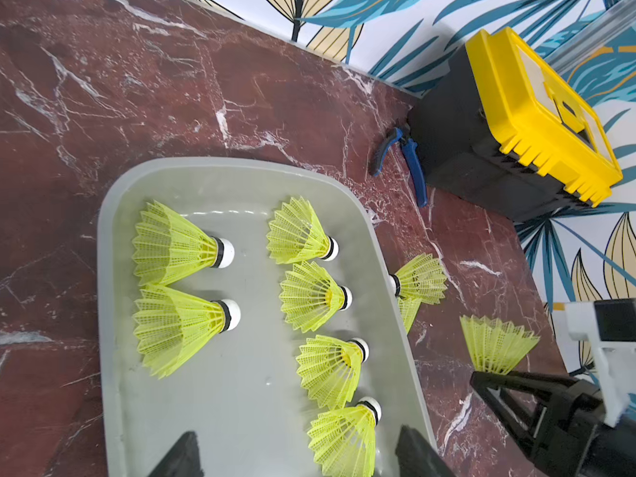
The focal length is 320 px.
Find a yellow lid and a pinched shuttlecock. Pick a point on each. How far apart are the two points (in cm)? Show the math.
Yellow lid: pixel (544, 124), depth ≈ 42.7 cm
Pinched shuttlecock: pixel (173, 248), depth ≈ 23.2 cm
Gap across the image ≈ 44.6 cm
Depth gap = 42.7 - 23.2 = 19.5 cm
Straight-line distance = sqrt(gap across the image^2 + depth gap^2) = sqrt(44.6^2 + 19.5^2) = 48.7 cm
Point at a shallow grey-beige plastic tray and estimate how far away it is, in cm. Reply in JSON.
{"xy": [234, 396], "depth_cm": 27.8}
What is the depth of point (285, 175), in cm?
30.9
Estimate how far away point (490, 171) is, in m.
0.511
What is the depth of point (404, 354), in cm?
32.2
